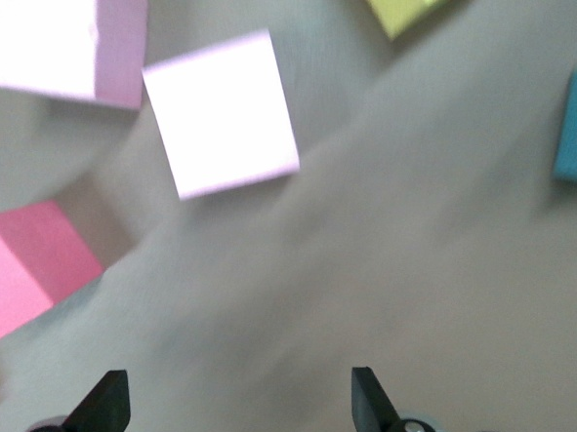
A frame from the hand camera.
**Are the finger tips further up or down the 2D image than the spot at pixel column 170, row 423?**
up

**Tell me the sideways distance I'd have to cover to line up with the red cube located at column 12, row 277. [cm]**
left: 12.7cm

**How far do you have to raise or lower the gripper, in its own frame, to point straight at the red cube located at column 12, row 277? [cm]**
up: 3.2cm

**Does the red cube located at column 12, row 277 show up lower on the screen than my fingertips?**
no

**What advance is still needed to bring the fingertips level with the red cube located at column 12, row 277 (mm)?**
about 45mm

